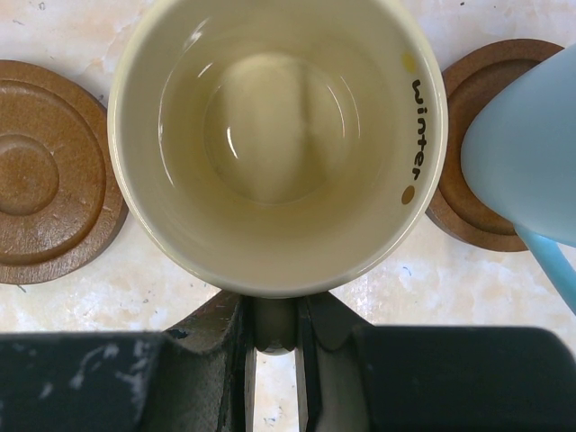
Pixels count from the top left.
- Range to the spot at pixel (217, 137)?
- About 13.3cm.
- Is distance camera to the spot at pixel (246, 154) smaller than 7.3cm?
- No.
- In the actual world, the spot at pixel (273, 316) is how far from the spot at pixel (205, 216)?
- About 3.8cm.
